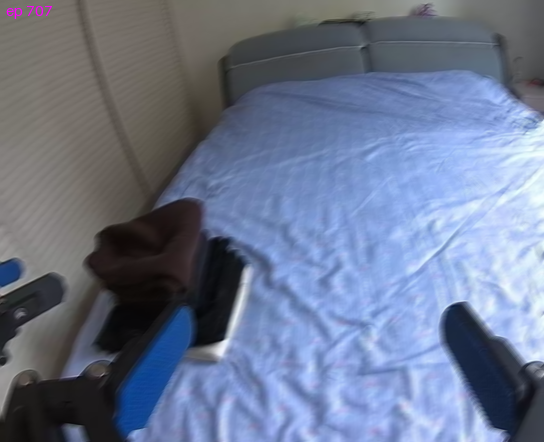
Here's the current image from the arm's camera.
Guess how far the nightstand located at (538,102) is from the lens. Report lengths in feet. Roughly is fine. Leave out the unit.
5
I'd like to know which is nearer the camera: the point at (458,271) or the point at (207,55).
point at (458,271)
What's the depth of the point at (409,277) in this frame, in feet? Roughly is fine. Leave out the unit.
2
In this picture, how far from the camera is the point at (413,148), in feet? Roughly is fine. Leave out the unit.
3
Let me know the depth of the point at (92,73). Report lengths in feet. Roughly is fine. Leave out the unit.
4
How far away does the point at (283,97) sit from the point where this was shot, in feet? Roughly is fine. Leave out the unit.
5
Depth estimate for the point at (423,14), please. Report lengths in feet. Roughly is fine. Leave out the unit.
5
